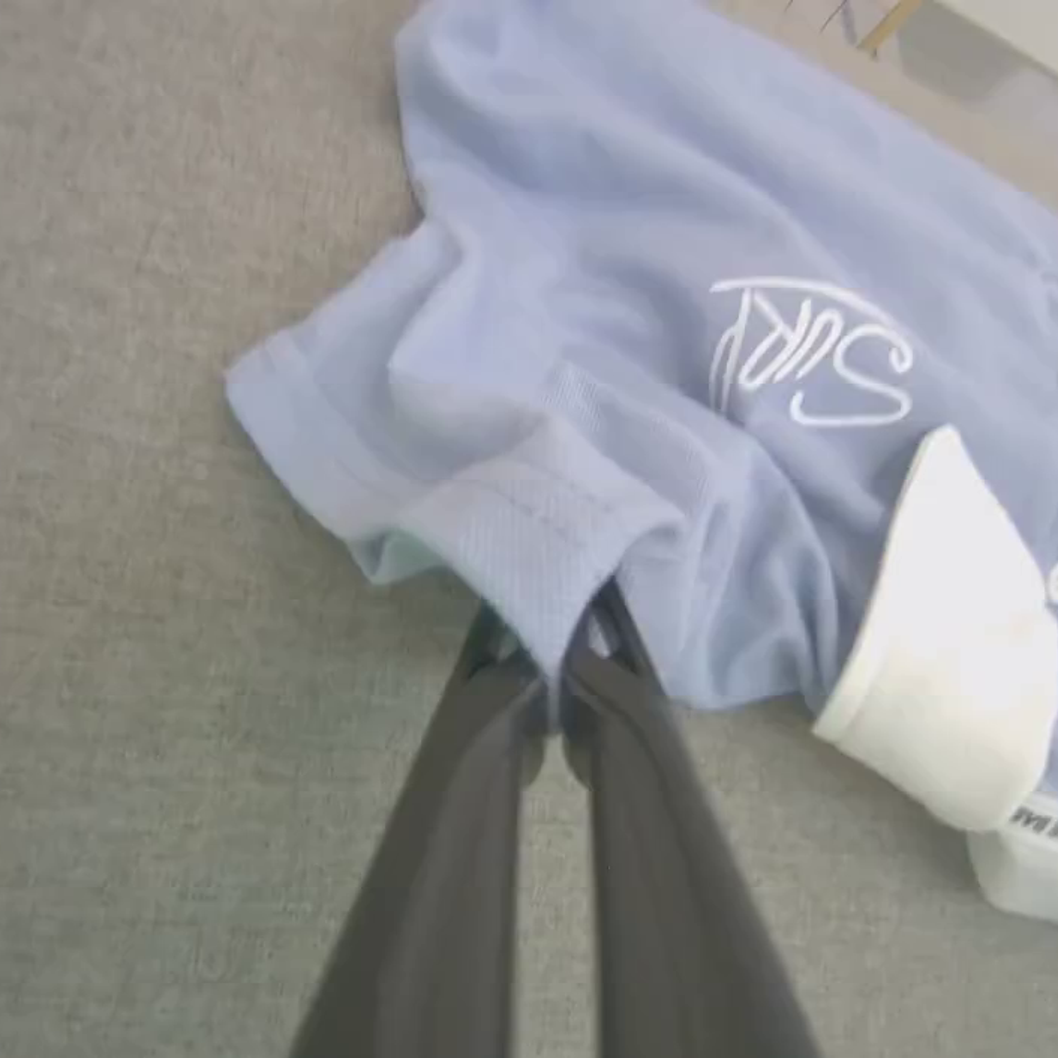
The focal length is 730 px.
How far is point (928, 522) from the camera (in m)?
0.169
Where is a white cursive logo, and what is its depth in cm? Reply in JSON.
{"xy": [799, 342], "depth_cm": 17.6}
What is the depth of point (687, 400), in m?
0.173
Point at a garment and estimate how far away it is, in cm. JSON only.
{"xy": [739, 364], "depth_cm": 17.5}
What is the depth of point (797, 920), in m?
0.179
